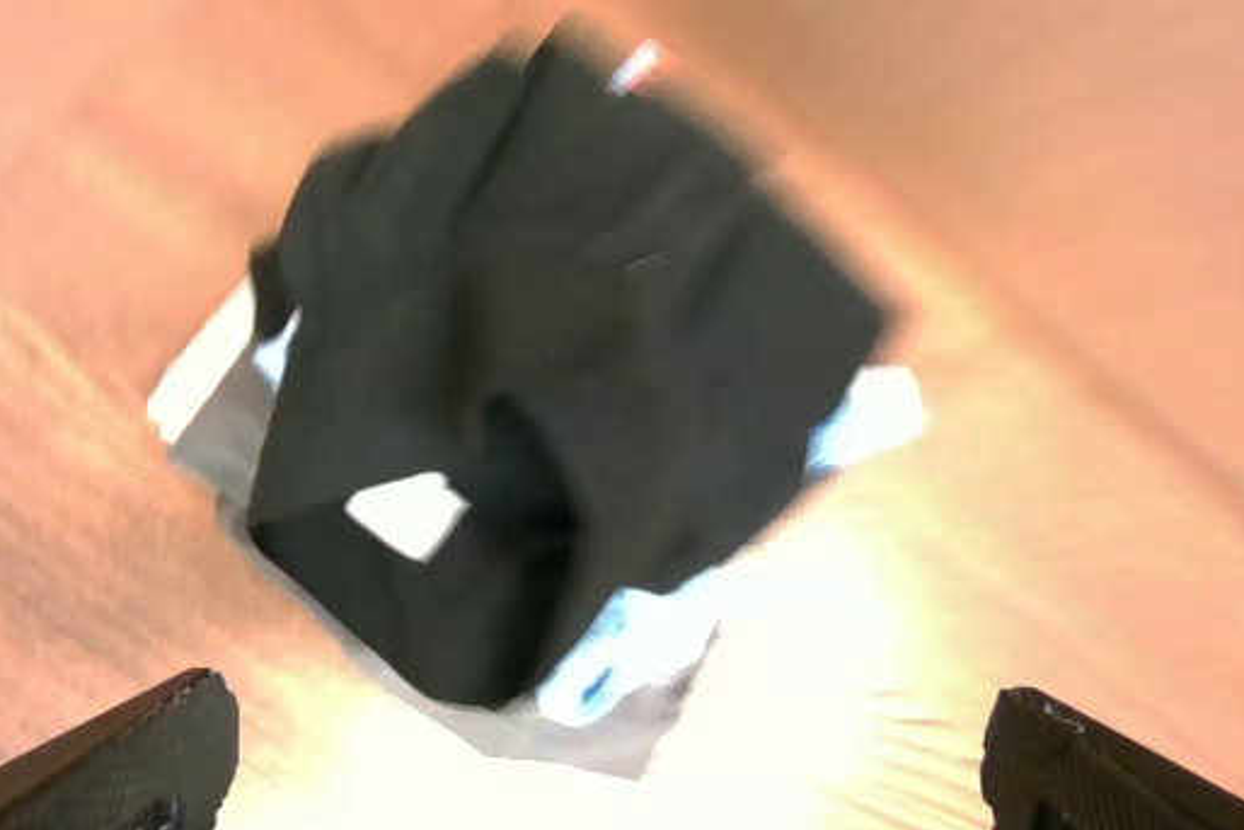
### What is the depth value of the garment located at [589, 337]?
~0.243 metres.

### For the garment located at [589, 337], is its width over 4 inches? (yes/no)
Yes.

